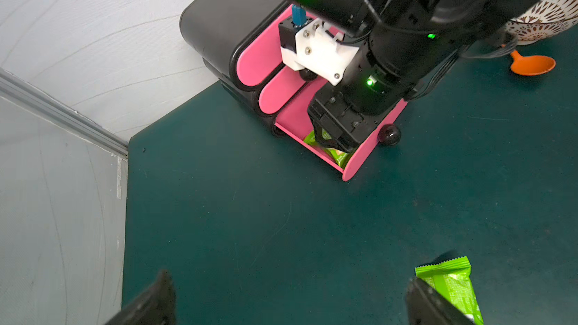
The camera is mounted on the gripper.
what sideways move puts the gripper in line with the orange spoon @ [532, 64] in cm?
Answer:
right: 32.9 cm
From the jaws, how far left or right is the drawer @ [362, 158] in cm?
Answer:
right: 10.3 cm
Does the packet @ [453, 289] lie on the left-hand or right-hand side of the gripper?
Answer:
right
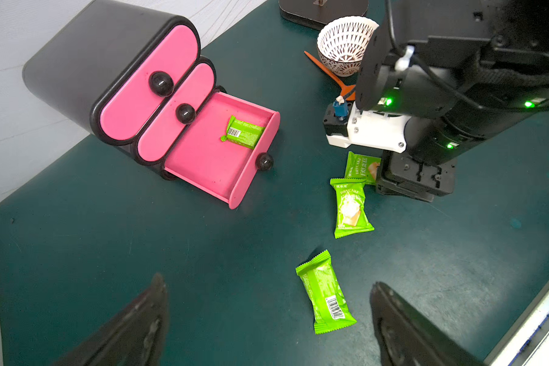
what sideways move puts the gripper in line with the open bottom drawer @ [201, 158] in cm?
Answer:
left: 12.4 cm
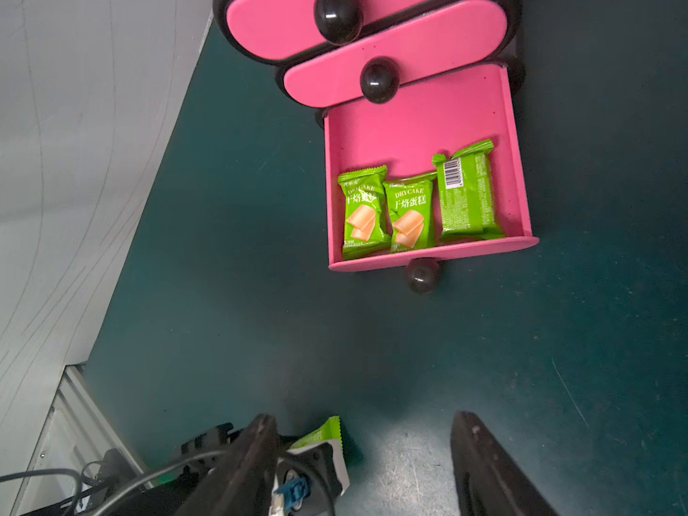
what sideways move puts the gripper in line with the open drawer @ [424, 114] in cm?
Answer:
right: 6.2 cm
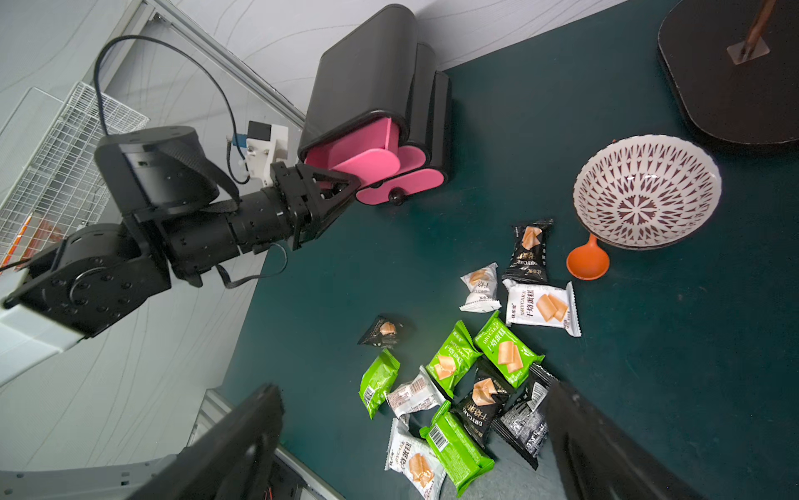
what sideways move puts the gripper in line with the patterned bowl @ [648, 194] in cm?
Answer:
right: 26.4 cm
